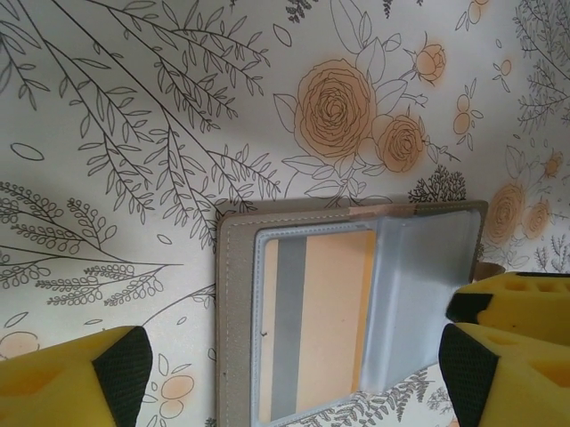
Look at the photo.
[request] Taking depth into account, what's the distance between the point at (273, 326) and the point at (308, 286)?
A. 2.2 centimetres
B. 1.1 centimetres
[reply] A.
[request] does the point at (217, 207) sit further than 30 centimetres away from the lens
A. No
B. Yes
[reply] A.
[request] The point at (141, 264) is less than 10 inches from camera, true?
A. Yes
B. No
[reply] A.
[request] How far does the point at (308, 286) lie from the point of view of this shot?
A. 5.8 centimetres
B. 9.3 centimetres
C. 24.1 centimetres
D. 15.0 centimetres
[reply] D.
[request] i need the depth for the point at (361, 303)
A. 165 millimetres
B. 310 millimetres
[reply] A.
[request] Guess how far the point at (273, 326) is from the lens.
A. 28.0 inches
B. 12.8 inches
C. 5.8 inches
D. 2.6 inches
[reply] C.
